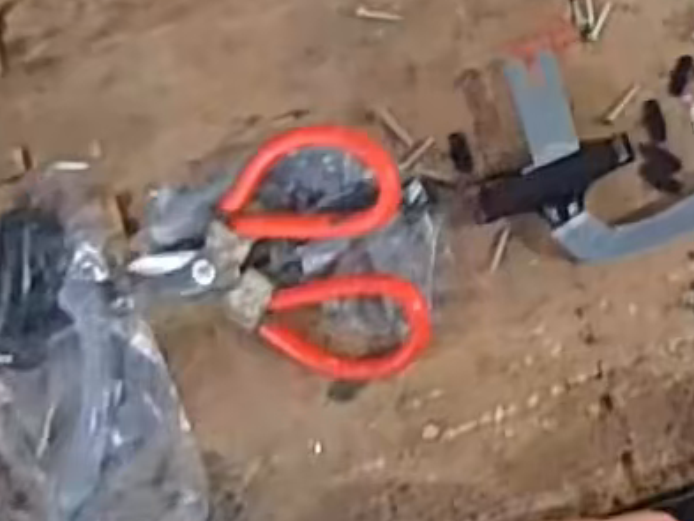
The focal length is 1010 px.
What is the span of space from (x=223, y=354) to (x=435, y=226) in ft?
0.46

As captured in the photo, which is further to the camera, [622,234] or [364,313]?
[364,313]

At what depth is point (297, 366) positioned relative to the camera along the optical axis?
1.860 ft

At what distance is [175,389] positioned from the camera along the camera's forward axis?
1.950 feet

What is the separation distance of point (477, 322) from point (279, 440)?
12.7 centimetres

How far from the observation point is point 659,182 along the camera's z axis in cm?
49.9

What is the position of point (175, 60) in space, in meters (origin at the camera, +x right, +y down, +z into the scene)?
(-0.092, -0.113, 0.603)

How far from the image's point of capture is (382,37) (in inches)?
22.12

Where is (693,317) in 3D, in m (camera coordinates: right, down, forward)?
(0.174, 0.030, 0.492)

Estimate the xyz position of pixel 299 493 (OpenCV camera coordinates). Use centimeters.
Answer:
(-2.1, 12.2, 57.0)

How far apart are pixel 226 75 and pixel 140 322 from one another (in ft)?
0.47

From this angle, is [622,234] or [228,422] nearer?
[622,234]

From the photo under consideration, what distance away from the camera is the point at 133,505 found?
59.9 cm

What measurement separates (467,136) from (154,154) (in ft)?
0.58

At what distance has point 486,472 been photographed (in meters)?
0.53

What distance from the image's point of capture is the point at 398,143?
21.77 inches

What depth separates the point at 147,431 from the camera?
0.60m

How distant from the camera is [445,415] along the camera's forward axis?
53.9 centimetres

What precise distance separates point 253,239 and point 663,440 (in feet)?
0.77

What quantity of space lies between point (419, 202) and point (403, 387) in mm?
99
